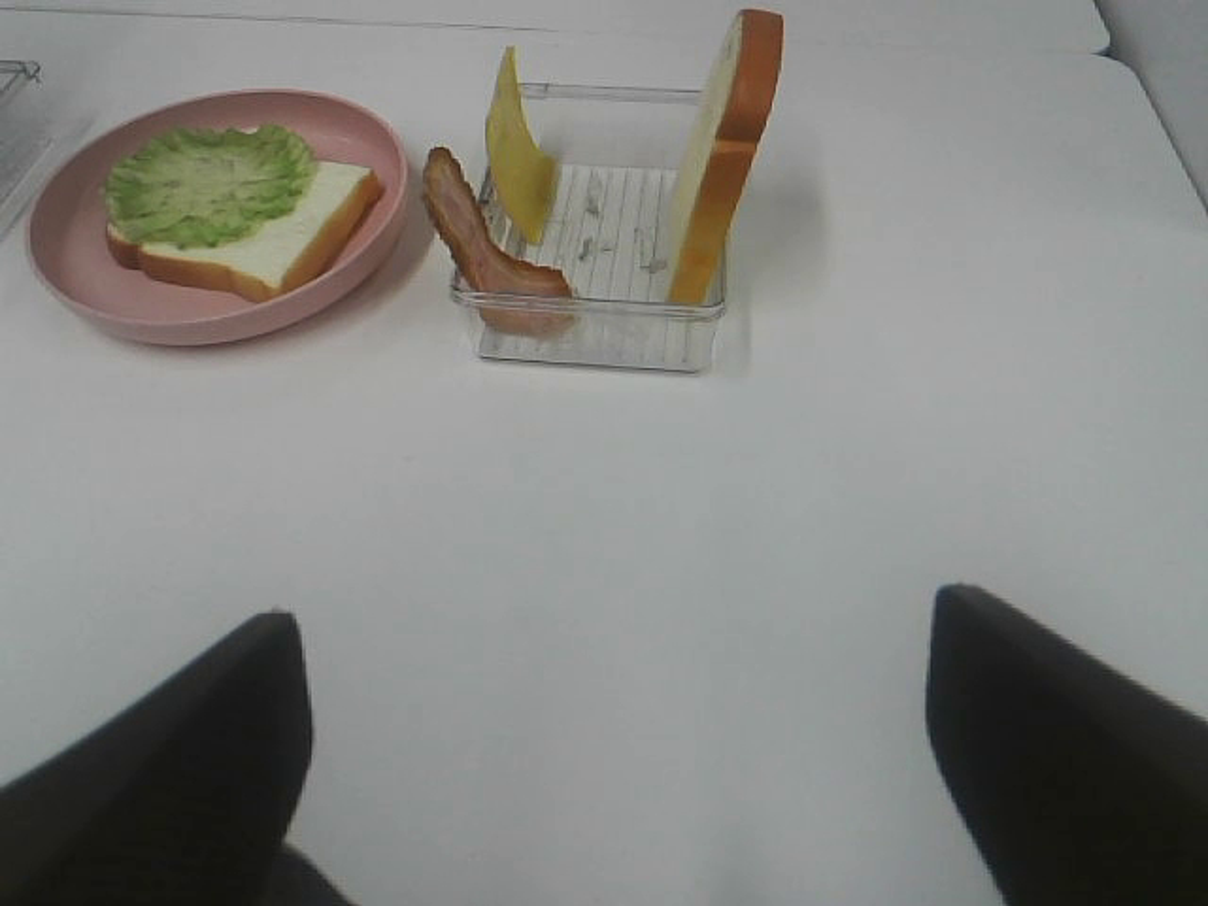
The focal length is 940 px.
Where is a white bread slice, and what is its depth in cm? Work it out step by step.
Location: (295, 246)
Opposite edges: (148, 274), (367, 209)
Apparent size = √((367 − 148)² + (274 − 209)²) = 228 px
True size ≈ 12.3 cm
Distance = focal length × true size / apparent size = 940 × 12.3 / 228 = 50.7 cm
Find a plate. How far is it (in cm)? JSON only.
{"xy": [133, 306], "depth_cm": 50.9}
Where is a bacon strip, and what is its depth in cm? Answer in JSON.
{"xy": [487, 268], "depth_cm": 46.0}
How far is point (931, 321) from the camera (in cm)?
50.2
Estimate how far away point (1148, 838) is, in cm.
7.7
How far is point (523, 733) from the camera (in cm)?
36.1
